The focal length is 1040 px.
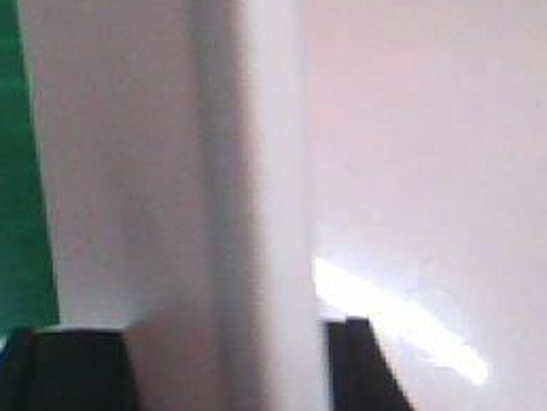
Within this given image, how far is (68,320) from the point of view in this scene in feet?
0.597

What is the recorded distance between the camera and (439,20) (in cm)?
19.2

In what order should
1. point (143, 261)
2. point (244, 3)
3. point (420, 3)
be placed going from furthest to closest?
point (420, 3), point (143, 261), point (244, 3)

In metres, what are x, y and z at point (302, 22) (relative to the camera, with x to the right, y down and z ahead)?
(0.005, -0.032, 0.184)

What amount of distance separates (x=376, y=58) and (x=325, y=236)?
0.108ft

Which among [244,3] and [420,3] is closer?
[244,3]

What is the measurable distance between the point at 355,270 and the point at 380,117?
0.089ft

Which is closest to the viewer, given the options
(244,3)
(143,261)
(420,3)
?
(244,3)

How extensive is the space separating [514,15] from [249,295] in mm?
137

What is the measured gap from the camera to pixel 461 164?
19.3 centimetres

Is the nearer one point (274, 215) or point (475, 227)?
point (274, 215)

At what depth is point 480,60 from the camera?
0.197 metres

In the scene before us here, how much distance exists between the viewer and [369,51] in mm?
185

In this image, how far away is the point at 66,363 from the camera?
10.4cm

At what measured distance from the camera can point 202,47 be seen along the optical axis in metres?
0.087

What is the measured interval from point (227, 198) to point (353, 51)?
10.6 cm

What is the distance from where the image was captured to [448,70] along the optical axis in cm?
19.3

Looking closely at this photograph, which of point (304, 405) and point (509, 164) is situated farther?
point (509, 164)

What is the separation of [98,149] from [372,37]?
0.069 metres

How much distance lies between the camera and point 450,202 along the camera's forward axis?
7.53 inches

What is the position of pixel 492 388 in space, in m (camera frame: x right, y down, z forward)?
(0.039, 0.032, 0.194)

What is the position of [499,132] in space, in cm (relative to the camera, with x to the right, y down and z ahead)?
(4.2, -1.4, 19.8)
